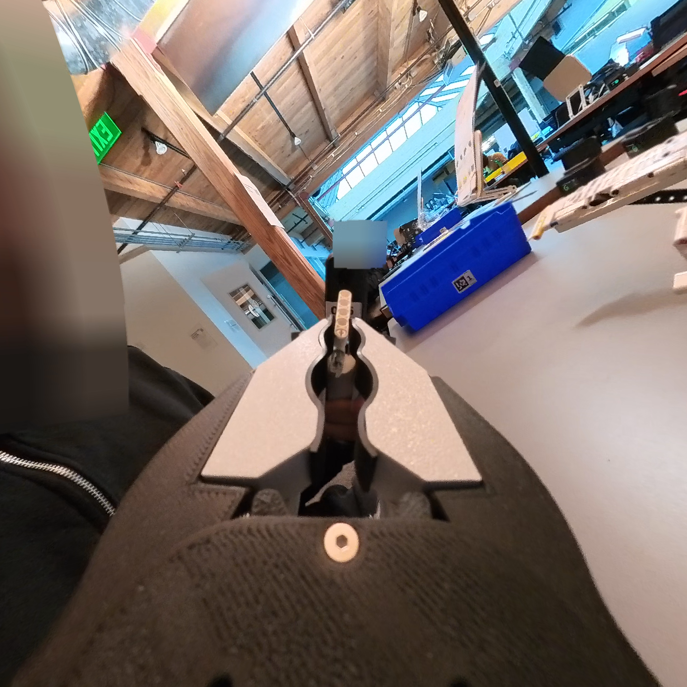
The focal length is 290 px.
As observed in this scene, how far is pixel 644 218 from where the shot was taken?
36.9 cm

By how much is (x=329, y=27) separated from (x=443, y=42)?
2.667m

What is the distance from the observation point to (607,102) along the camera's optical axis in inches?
75.30

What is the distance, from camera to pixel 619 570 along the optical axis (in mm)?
125

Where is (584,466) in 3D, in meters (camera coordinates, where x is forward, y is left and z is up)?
(0.169, -0.141, -0.072)

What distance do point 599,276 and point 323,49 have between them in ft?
16.616

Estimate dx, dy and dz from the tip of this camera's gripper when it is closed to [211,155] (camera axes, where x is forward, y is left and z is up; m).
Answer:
(1.739, 0.866, 1.222)

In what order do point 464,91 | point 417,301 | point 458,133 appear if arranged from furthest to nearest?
point 458,133 → point 464,91 → point 417,301

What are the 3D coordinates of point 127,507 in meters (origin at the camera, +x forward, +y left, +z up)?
(0.058, 0.044, -0.033)

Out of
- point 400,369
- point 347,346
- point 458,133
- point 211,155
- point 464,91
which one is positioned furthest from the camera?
point 211,155

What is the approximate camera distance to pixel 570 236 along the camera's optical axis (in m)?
0.481

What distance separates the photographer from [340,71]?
432.4 cm

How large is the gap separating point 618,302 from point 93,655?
0.378 m

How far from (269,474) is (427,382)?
53mm

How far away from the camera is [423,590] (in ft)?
0.146

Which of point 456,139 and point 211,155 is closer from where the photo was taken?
point 456,139

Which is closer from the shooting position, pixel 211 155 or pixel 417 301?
pixel 417 301

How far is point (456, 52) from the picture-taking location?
4.834 m

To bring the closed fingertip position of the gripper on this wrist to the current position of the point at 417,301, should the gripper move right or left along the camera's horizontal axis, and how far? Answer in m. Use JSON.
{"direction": "right", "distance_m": 0.148}

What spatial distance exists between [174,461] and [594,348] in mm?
305

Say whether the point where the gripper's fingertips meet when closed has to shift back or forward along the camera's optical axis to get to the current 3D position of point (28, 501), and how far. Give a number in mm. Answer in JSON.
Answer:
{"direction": "forward", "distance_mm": 35}

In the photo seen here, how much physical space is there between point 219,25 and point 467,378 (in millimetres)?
2801

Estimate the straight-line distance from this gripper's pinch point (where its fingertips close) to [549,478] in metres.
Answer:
0.161

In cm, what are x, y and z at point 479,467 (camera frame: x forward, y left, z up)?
(6.7, -3.1, -2.9)

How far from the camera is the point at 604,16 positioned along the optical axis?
411.2 centimetres

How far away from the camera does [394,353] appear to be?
104 mm

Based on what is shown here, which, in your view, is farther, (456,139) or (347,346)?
(456,139)
